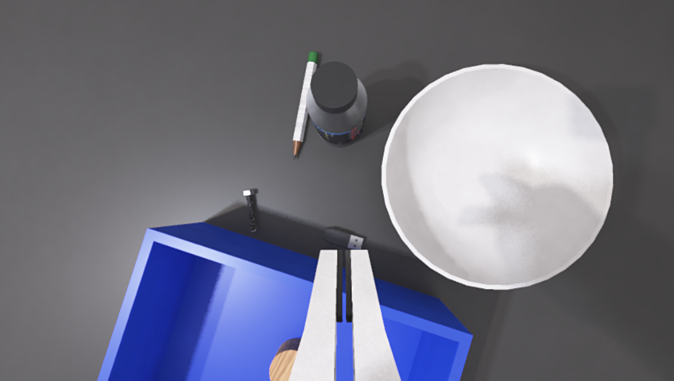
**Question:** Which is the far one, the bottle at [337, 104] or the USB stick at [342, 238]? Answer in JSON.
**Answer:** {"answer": "USB stick"}

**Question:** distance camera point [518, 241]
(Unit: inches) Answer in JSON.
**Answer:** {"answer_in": 10.8}

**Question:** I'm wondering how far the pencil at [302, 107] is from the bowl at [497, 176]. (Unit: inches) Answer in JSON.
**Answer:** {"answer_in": 7.4}

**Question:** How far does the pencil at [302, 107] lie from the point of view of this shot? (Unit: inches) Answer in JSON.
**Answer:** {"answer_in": 11.7}

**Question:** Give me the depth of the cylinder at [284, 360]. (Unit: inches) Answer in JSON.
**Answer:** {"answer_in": 10.6}

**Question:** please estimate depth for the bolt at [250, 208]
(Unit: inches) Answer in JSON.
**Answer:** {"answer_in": 11.7}

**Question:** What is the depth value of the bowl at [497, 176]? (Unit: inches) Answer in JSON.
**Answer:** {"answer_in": 11.5}

